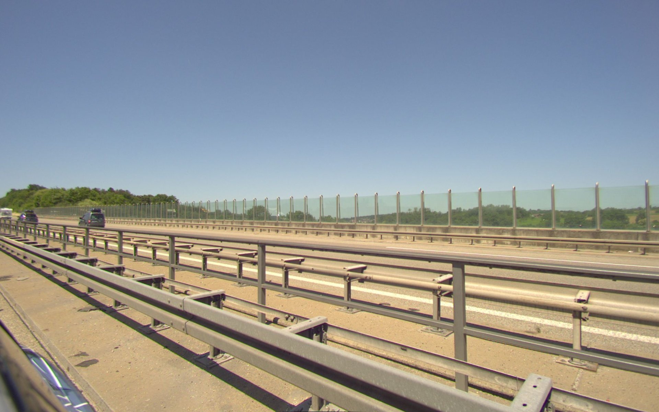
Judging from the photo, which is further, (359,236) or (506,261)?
(359,236)

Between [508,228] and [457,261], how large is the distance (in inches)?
410

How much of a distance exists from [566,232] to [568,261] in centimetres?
641

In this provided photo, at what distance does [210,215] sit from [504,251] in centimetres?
3614

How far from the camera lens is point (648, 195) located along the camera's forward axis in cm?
1695

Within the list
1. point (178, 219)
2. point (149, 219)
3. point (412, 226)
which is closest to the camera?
point (412, 226)

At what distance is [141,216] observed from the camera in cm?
5932

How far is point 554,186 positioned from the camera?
1947 cm

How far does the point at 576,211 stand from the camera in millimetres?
18795

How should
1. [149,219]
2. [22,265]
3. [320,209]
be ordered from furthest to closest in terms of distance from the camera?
1. [149,219]
2. [320,209]
3. [22,265]

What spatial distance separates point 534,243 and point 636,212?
189 inches

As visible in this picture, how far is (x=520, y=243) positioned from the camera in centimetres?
2043

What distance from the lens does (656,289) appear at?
7.60m

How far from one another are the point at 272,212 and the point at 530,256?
24757 millimetres

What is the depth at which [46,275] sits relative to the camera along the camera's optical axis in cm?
743

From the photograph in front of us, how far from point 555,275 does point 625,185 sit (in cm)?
1233

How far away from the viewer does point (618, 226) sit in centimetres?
1765

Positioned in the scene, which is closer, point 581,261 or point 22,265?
point 22,265

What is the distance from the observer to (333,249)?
17544 millimetres

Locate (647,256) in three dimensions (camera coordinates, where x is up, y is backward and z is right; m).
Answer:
(-2.29, -15.59, 14.73)

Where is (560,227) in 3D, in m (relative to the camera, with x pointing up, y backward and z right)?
(-1.22, -19.29, 13.31)

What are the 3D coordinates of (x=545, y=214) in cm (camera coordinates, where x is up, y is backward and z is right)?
(-51, -1972, 1275)

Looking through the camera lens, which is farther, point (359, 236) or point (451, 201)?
point (359, 236)
